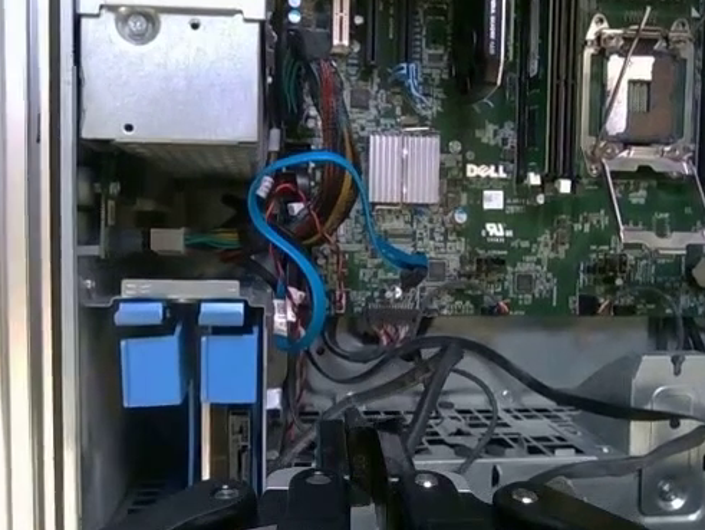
farther of the surface at (296, 10) and the surface at (174, 5) - the surface at (296, 10)
farther of the surface at (102, 310) and the surface at (379, 108) - the surface at (379, 108)
farther of the surface at (141, 204) and the surface at (603, 262) - the surface at (603, 262)
the surface at (632, 170) depth value - 37.1cm
3D distance between the surface at (603, 262) and the surface at (632, 170) - 6.0cm
